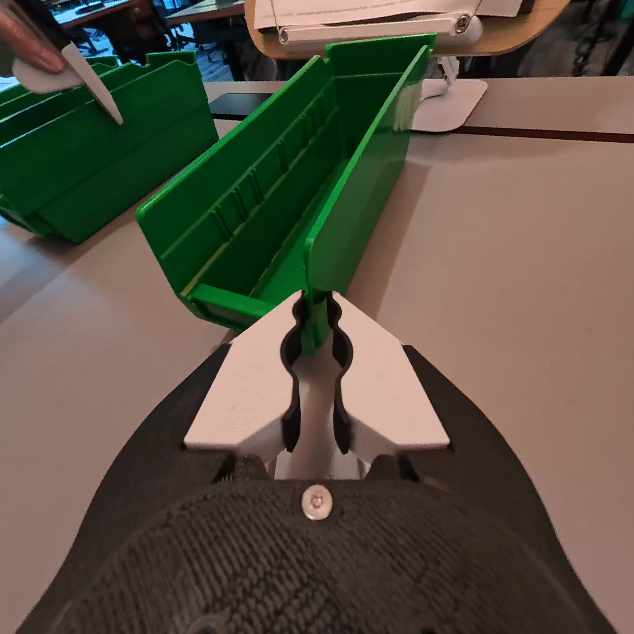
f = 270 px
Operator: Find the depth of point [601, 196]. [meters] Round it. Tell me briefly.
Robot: Measured from the camera, point [601, 196] is 0.24m away.
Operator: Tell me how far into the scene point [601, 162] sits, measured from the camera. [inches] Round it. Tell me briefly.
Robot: The camera is separated from point [601, 162] by 10in.
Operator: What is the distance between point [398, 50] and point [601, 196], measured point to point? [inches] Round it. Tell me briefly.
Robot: The real-world distance between point [398, 50] and point [601, 196] is approximately 9in.
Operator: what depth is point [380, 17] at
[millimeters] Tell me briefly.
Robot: Along the camera's viewing axis, point [380, 17] is 258mm out.
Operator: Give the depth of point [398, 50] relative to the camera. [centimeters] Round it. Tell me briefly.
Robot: The range from the camera to point [398, 50] is 25cm.
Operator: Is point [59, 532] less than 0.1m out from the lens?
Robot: No
